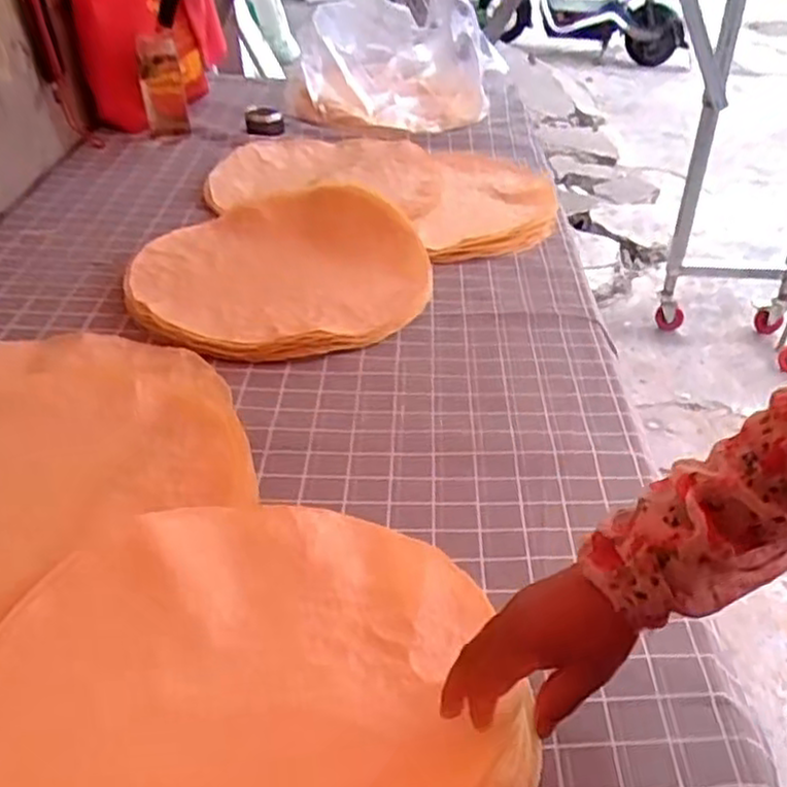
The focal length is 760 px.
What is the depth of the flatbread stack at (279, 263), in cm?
93.7
